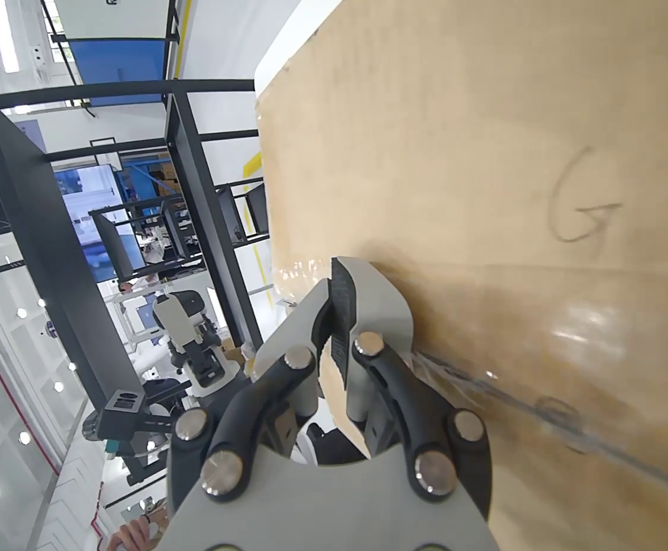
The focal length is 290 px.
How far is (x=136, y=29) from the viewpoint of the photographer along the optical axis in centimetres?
229.1

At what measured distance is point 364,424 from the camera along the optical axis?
0.092m

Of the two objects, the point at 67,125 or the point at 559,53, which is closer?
the point at 559,53

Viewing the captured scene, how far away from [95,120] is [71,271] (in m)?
3.598

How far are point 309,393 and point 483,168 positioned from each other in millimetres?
76

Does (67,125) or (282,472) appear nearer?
(282,472)

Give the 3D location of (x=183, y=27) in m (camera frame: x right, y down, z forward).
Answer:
(-1.322, -2.147, 2.334)

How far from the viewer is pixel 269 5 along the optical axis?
53.37 inches

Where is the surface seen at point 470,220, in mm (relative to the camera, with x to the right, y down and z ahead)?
(34, -13, 69)

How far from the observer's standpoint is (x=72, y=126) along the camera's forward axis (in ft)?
9.576

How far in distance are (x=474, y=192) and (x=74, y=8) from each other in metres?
3.395

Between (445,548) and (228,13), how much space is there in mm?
2496

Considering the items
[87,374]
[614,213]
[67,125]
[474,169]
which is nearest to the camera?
[614,213]

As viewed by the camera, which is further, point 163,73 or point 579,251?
point 163,73

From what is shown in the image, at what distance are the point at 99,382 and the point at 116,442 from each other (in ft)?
1.208

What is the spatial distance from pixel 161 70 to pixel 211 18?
4.440ft

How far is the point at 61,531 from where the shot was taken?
10.238 feet

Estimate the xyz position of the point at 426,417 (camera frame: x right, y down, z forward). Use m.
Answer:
(0.021, 0.034, 0.067)

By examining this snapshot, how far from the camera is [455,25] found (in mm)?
59

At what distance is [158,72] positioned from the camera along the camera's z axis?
9.418 feet

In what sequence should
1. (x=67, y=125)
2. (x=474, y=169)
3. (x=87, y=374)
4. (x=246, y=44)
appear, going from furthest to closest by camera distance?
(x=67, y=125) > (x=246, y=44) > (x=87, y=374) > (x=474, y=169)

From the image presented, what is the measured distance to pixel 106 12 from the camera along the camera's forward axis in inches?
80.45

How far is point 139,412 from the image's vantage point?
11.66 inches
